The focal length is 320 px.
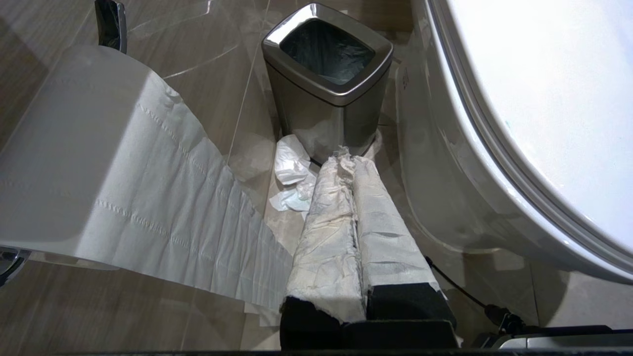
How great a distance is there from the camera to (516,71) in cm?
35.5

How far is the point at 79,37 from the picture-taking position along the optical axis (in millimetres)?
231

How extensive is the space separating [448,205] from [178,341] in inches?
20.88

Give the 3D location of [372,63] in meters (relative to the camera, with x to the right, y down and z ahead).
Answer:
(0.103, -0.224, 0.595)

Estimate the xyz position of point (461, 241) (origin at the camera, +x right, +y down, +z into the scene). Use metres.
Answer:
(0.320, 0.126, 0.706)

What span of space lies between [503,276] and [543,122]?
49.5 centimetres

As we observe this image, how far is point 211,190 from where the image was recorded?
25.5 cm

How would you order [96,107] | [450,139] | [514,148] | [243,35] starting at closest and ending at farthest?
[96,107]
[514,148]
[450,139]
[243,35]

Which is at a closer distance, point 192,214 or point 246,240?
point 192,214

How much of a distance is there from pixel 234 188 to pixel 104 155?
0.15 metres

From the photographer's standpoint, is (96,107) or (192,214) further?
(192,214)

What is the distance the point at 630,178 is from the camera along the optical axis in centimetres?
30.2

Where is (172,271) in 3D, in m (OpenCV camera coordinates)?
(-0.092, 0.056, 0.204)

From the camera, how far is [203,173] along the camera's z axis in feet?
0.79

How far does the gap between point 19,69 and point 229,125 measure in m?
0.35

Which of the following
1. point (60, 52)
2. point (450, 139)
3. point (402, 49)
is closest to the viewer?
point (60, 52)

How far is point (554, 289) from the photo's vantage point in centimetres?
70.2

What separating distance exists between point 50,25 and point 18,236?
158 mm

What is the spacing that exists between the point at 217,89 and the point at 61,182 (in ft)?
1.21

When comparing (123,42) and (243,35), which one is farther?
(243,35)

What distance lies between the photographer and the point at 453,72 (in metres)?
0.41

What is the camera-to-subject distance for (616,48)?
0.36 m

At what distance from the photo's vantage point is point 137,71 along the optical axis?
16.8cm
